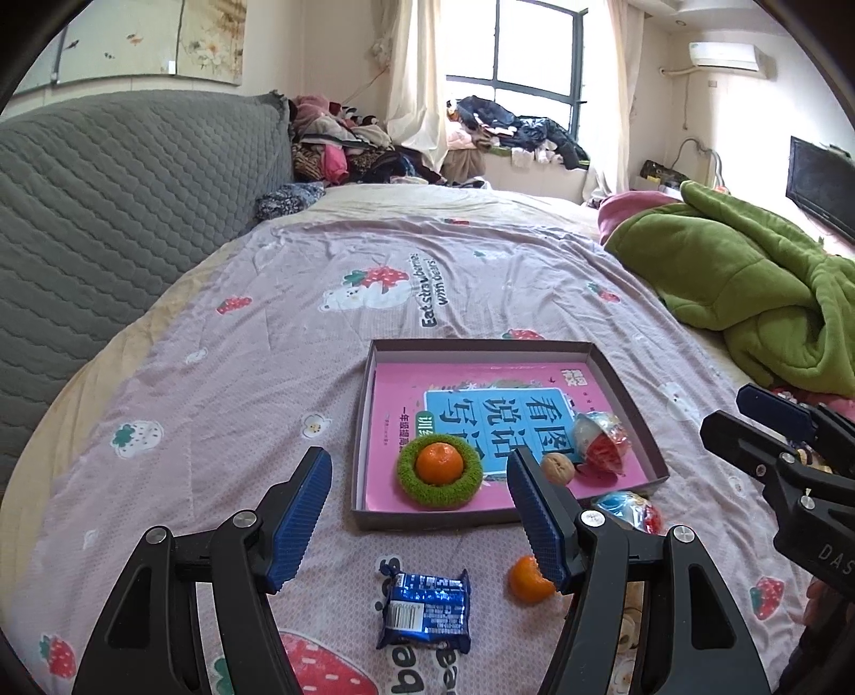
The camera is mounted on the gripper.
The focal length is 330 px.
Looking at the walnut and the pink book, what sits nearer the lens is the walnut.
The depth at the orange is 26.8 centimetres.
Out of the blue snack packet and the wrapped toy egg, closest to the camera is the blue snack packet.
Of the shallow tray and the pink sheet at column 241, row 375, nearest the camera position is the shallow tray.
